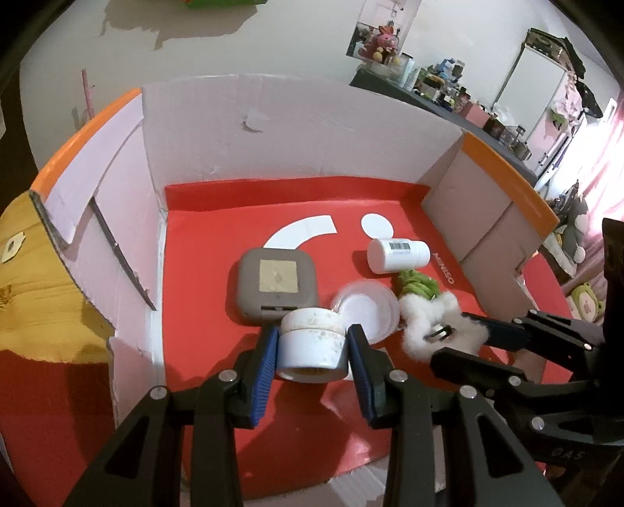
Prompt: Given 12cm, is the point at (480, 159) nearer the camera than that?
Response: Nope.

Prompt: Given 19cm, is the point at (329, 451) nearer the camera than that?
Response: Yep.

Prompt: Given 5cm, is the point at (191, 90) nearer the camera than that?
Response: Nope.

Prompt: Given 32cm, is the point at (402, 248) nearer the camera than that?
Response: Yep.

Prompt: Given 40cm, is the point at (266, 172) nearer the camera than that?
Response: Yep.

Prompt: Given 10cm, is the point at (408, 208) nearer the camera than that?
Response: Nope.

